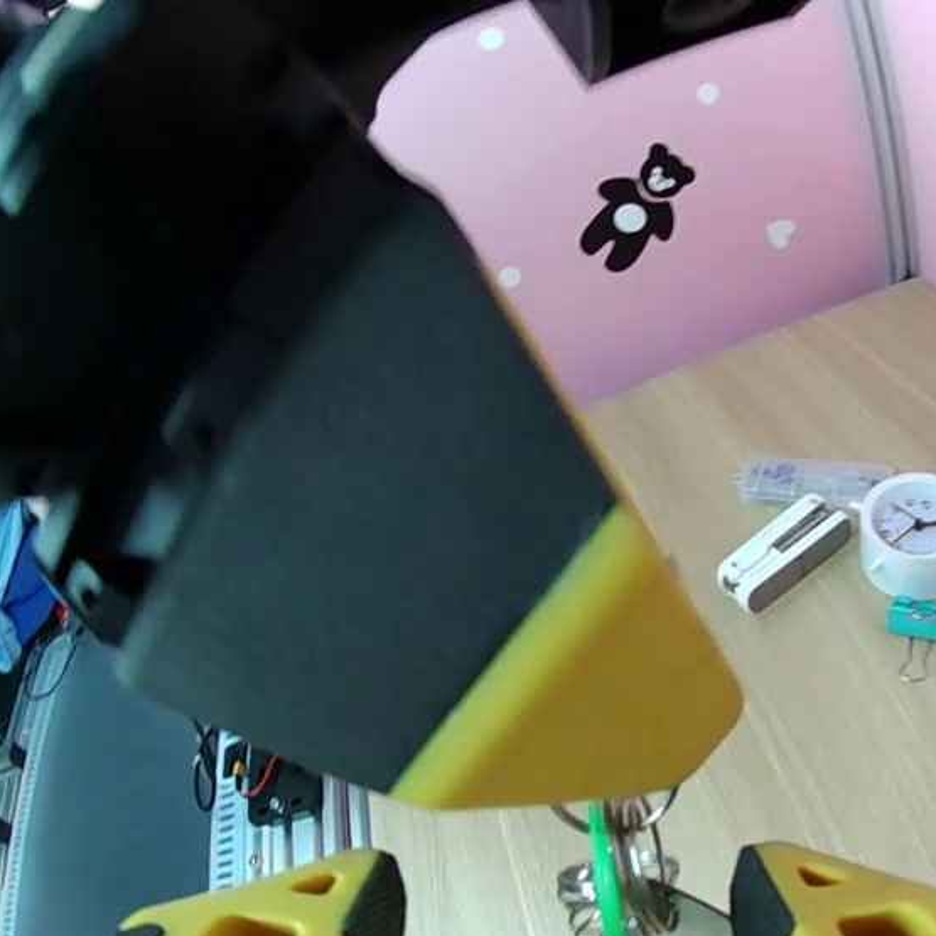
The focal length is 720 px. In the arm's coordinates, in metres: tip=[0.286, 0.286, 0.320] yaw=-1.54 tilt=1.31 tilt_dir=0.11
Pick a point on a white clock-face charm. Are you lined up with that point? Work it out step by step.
White clock-face charm: at (919, 532)
Going straight down, the gripper lands at: (575, 883)
Error right in the image: about 0.177 m
Error up in the image: about 0.295 m
Image right, in the arm's axes = (cos(yaw), sin(yaw)) = (cos(-1.54), sin(-1.54)) = (0.031, -1.000)
Image up, in the arm's axes = (-sin(yaw), cos(yaw)) = (1.000, 0.031)
Move = error right * image right + error up * image up = 0.177 * (0.031, -1.000) + 0.295 * (1.000, 0.031) = (0.300, -0.168) m
New position = tip + move = (0.286, 0.286) + (0.300, -0.168) = (0.586, 0.118) m
Distance to move = sqrt(0.300^2 + (-0.168)^2) = 0.344 m
Lined up (within 0.02 m)? 0.344 >= 0.02, so no
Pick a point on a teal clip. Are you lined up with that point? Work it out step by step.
Teal clip: at (925, 621)
Going straight down, the gripper lands at: (575, 883)
Error right in the image: about 0.160 m
Error up in the image: about 0.234 m
Image right, in the arm's axes = (cos(yaw), sin(yaw)) = (cos(-1.54), sin(-1.54)) = (0.031, -1.000)
Image up, in the arm's axes = (-sin(yaw), cos(yaw)) = (1.000, 0.031)
Move = error right * image right + error up * image up = 0.160 * (0.031, -1.000) + 0.234 * (1.000, 0.031) = (0.239, -0.153) m
New position = tip + move = (0.286, 0.286) + (0.239, -0.153) = (0.525, 0.133) m
Distance to move = sqrt(0.239^2 + (-0.153)^2) = 0.284 m
Lined up (within 0.02 m)? 0.284 >= 0.02, so no
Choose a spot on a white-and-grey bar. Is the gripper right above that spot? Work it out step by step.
White-and-grey bar: at (783, 554)
Going straight down, the gripper lands at: (575, 883)
Error right in the image: about 0.077 m
Error up in the image: about 0.311 m
Image right, in the arm's axes = (cos(yaw), sin(yaw)) = (cos(-1.54), sin(-1.54)) = (0.031, -1.000)
Image up, in the arm's axes = (-sin(yaw), cos(yaw)) = (1.000, 0.031)
Move = error right * image right + error up * image up = 0.077 * (0.031, -1.000) + 0.311 * (1.000, 0.031) = (0.313, -0.067) m
New position = tip + move = (0.286, 0.286) + (0.313, -0.067) = (0.599, 0.219) m
Distance to move = sqrt(0.313^2 + (-0.067)^2) = 0.320 m
Lined up (within 0.02 m)? 0.320 >= 0.02, so no
